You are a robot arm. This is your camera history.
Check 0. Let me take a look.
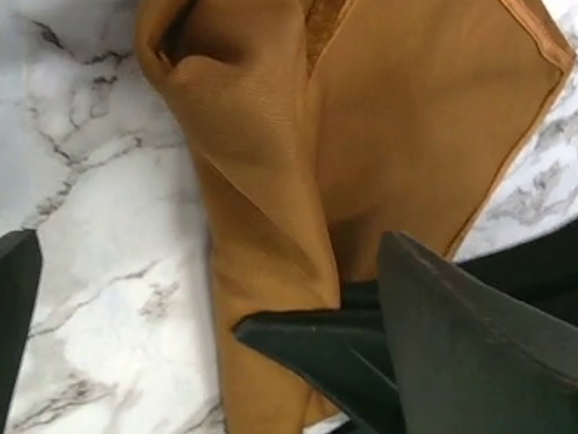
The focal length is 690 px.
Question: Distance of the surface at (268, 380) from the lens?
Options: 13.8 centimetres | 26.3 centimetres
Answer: 26.3 centimetres

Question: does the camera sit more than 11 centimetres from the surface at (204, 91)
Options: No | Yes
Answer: Yes

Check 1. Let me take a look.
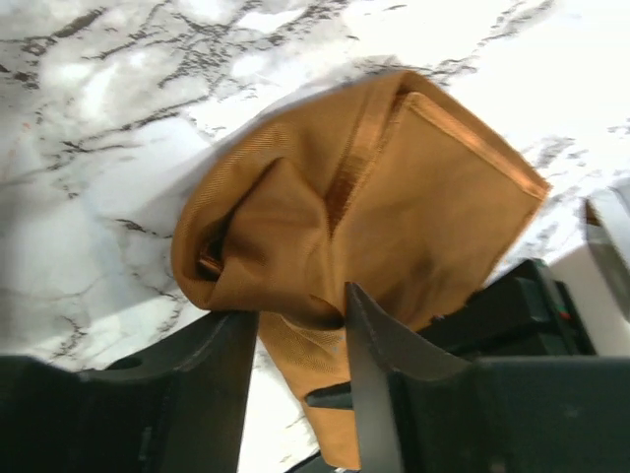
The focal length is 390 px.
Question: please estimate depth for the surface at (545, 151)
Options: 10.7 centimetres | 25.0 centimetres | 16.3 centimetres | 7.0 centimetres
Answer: 25.0 centimetres

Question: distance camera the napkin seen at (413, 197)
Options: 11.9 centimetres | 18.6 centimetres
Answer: 18.6 centimetres

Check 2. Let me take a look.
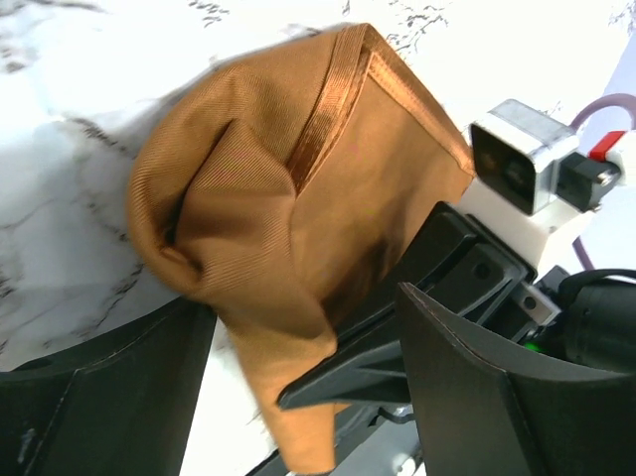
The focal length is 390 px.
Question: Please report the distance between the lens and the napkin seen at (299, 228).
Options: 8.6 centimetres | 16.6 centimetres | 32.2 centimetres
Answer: 16.6 centimetres

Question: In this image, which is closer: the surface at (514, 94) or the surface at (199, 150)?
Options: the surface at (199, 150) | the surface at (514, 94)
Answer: the surface at (199, 150)

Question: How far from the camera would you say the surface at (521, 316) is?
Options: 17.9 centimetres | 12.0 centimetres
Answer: 17.9 centimetres

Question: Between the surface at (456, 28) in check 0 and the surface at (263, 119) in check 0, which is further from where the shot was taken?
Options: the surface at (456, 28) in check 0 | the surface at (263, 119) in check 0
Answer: the surface at (456, 28) in check 0

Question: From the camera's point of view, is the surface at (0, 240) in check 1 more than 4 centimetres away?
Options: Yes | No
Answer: Yes

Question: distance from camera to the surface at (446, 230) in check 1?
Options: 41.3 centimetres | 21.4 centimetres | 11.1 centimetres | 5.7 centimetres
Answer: 21.4 centimetres

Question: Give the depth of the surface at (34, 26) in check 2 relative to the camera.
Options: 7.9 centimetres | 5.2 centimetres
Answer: 7.9 centimetres

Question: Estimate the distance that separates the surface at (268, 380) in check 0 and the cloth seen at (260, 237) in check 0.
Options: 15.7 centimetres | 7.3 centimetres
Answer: 7.3 centimetres

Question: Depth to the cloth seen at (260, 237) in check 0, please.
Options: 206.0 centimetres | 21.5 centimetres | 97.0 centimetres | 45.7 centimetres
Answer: 21.5 centimetres

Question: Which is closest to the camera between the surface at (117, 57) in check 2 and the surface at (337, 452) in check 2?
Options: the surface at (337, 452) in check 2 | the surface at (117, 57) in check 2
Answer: the surface at (117, 57) in check 2

